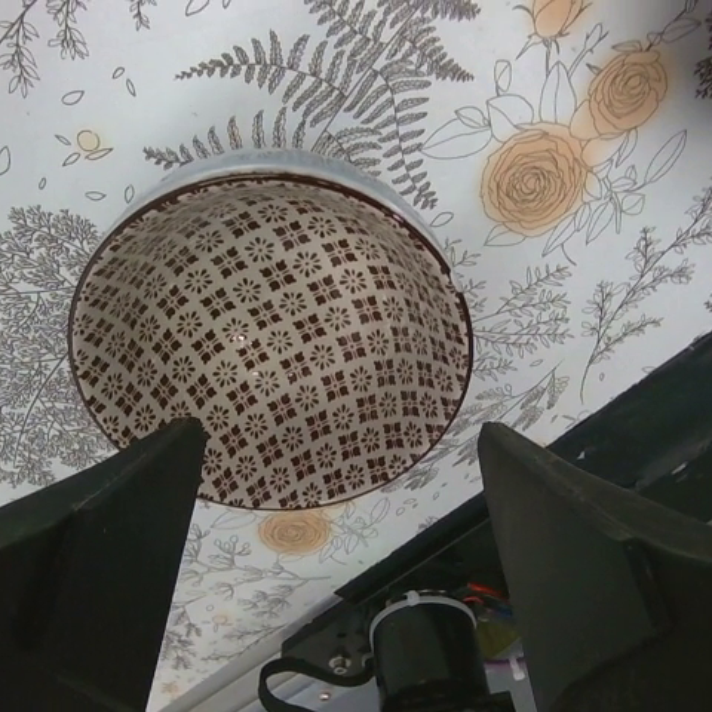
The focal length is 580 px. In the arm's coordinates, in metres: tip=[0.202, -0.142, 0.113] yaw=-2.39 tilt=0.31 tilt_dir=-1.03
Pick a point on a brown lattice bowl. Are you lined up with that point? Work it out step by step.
Brown lattice bowl: at (275, 300)
Going straight down, the gripper lands at: (327, 298)
Error right in the picture ≈ -0.019 m
Error up in the picture ≈ 0.000 m
Picture right, in the arm's axes = (cos(yaw), sin(yaw)) = (cos(-2.39), sin(-2.39)) = (-0.731, -0.683)
Picture up, in the arm's axes = (-sin(yaw), cos(yaw)) = (0.683, -0.731)
Move = error right × picture right + error up × picture up = -0.019 × (-0.731, -0.683) + 0.000 × (0.683, -0.731) = (0.014, 0.013) m
Goal = tip + move = (0.202, -0.142) + (0.014, 0.013) = (0.216, -0.129) m
Length of the move = √(0.014² + 0.013²) = 0.019 m
Lined up (within 0.02 m)? 0.019 < 0.02, so yes
